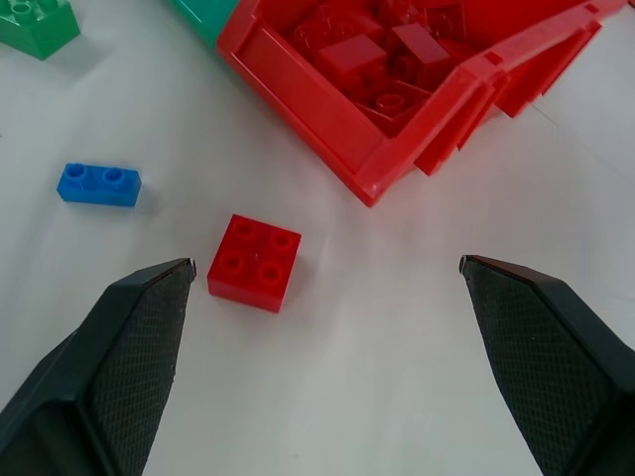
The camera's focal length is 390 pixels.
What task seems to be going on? Sorting toy bricks by colour
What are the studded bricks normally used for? Building toy structures
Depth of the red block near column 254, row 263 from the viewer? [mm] 168
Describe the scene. A two-fingered gripper is above a pale surface with a few toy bricks scattered on it. An open red container holding red bricks sits near the top, with part of a green object beside it.
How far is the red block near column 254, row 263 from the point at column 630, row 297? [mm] 204
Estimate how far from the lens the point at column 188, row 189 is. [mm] 206
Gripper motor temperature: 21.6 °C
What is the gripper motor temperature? 21.6 °C
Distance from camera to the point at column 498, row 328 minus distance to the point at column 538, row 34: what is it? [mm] -101
